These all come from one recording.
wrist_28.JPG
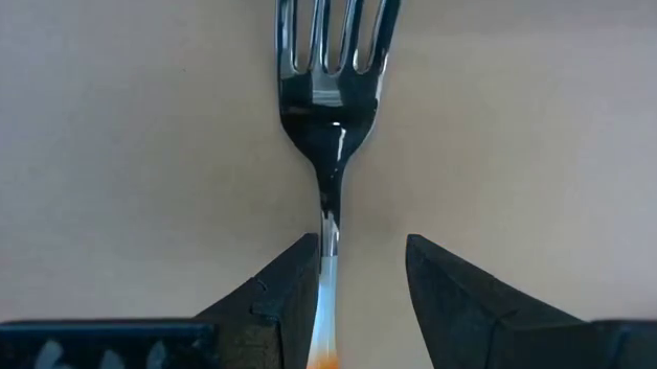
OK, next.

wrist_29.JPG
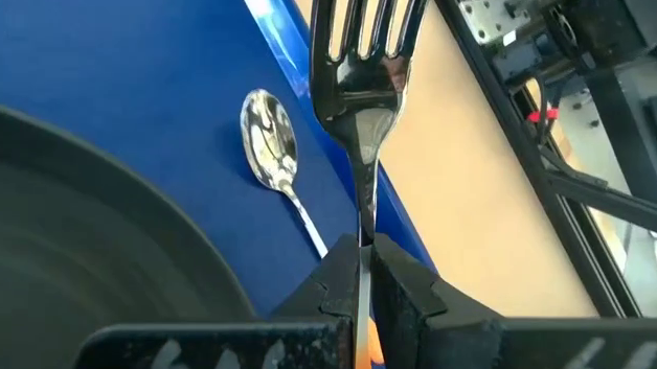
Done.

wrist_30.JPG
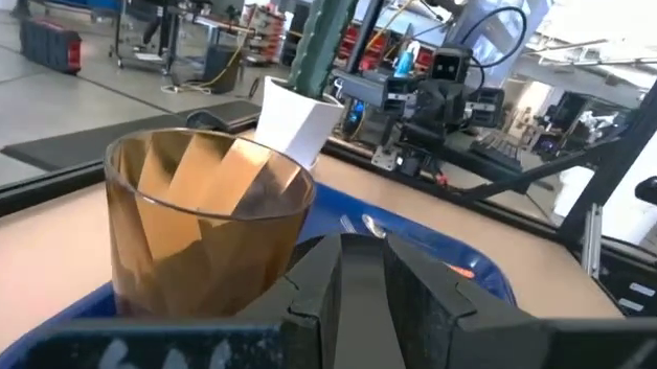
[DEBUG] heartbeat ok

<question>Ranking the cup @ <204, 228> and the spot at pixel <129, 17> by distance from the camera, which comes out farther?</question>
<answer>the spot at pixel <129, 17></answer>
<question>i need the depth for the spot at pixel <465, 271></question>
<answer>~449 millimeters</answer>
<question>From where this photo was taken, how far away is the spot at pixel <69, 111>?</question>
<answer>~2482 millimeters</answer>
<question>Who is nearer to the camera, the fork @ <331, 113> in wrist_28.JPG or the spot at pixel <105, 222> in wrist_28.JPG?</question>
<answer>the fork @ <331, 113> in wrist_28.JPG</answer>
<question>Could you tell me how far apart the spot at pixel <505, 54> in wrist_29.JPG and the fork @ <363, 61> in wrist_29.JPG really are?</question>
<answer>~331 millimeters</answer>
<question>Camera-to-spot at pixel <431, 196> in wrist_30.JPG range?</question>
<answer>~710 millimeters</answer>
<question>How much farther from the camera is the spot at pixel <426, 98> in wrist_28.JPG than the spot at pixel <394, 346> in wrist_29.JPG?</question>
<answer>46 millimeters</answer>
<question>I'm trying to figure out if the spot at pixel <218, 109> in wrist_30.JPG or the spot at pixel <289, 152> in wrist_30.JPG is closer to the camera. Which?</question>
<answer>the spot at pixel <289, 152> in wrist_30.JPG</answer>
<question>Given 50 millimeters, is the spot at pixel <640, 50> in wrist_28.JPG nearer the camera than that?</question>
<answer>no</answer>
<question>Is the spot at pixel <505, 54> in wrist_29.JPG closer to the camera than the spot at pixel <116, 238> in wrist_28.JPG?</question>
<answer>no</answer>
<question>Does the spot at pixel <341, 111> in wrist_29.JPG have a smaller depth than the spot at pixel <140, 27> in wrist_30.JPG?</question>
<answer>yes</answer>
